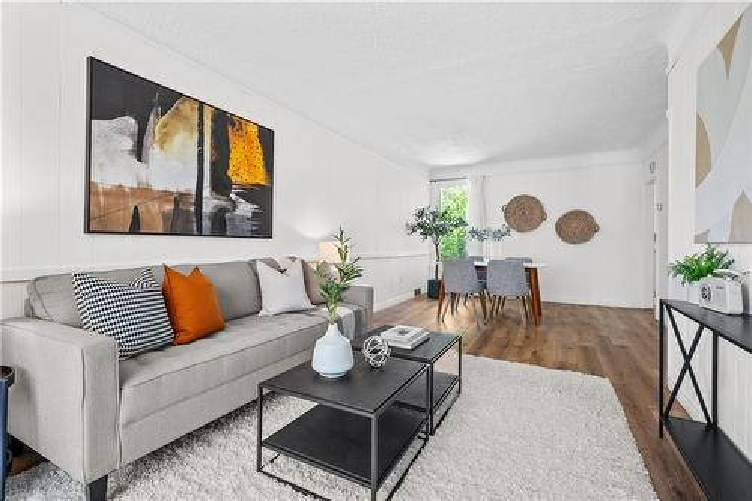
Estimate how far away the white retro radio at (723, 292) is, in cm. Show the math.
Endpoints: (697, 293), (743, 293)
True span ≈ 20.7 cm
Span in pixels = 743 - 697 = 46 px
Focal length ≈ 350 px
Depth = focal length · true span / span in pixels = 350 · 20.7 / 46 = 157.5 cm
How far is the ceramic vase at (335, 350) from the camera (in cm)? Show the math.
Endpoints: (333, 322), (332, 378)
True span ≈ 24.0 cm
Span in pixels = √((333 - 332)² + (378 - 322)²) = 56 px
Depth = focal length · true span / span in pixels = 350 · 24.0 / 56 = 150.0 cm
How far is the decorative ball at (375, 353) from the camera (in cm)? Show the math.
Endpoints: (375, 335), (375, 368)
True span ≈ 16.1 cm
Span in pixels = 368 - 335 = 33 px
Depth = focal length · true span / span in pixels = 350 · 16.1 / 33 = 170.8 cm
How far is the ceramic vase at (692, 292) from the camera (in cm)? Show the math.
Endpoints: (692, 281), (692, 303)
True span ≈ 12.3 cm
Span in pixels = 303 - 281 = 22 px
Depth = focal length · true span / span in pixels = 350 · 12.3 / 22 = 195.7 cm
